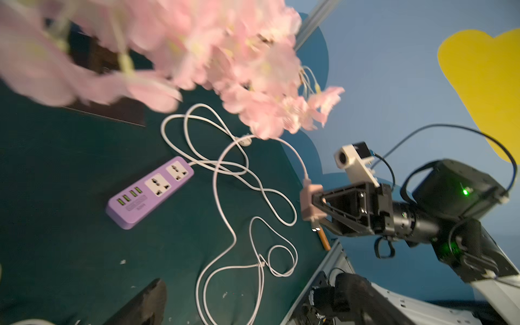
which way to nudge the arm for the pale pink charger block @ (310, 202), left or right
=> Right
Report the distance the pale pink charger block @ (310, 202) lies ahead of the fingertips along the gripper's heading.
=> 16.0 cm
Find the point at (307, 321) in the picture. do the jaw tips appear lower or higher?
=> Higher
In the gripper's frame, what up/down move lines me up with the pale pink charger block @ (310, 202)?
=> Down by 6.5 cm
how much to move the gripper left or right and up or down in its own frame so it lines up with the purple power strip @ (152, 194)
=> Left by 18.0 cm, down by 7.9 cm
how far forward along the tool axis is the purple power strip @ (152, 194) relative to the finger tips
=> 20.5 cm
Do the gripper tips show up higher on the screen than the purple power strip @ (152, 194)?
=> No
